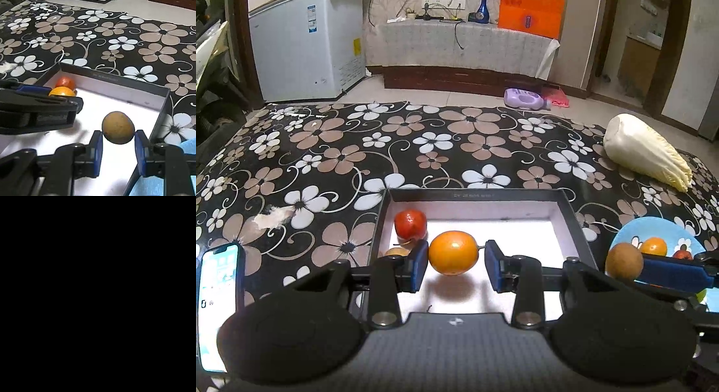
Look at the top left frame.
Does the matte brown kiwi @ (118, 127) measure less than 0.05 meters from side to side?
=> yes
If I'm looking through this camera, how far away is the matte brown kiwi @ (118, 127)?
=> ~0.145 meters
